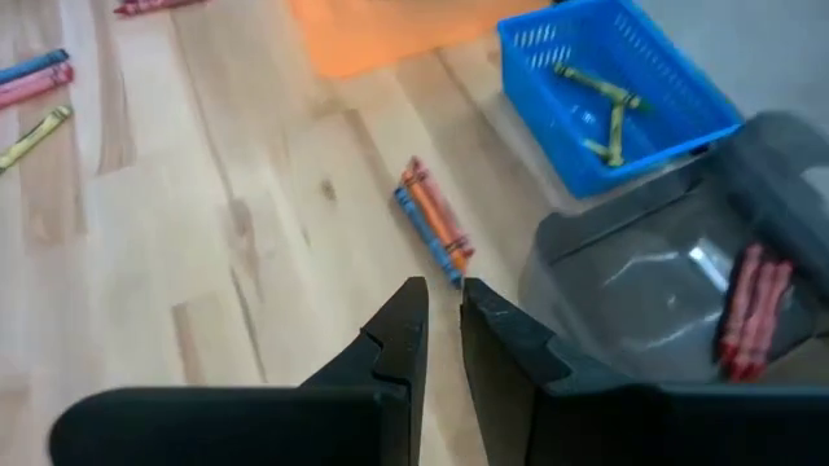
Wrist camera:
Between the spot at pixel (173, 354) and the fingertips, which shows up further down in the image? the spot at pixel (173, 354)
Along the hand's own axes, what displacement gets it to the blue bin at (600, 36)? 14.9 centimeters to the right, then 8.4 centimeters up, then 29.7 centimeters forward
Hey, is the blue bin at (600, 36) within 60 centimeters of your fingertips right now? yes
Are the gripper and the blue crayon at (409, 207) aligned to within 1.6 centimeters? no
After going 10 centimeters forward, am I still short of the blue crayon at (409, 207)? yes
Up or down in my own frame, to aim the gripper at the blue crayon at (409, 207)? down
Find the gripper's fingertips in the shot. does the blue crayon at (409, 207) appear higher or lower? higher
